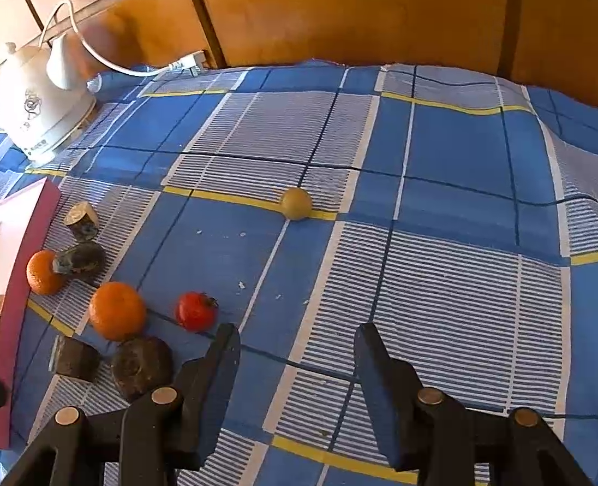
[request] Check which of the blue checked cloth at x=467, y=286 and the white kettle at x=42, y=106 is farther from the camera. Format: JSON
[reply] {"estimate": "white kettle"}
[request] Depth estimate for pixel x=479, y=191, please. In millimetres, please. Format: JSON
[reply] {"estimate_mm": 231}
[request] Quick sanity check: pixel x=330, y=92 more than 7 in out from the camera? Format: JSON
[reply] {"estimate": true}
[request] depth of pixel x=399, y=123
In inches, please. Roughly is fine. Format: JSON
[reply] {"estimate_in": 11}
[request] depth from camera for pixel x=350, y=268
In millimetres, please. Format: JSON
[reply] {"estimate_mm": 219}
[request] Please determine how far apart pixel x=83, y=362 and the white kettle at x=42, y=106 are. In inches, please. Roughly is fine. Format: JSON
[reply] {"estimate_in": 15}
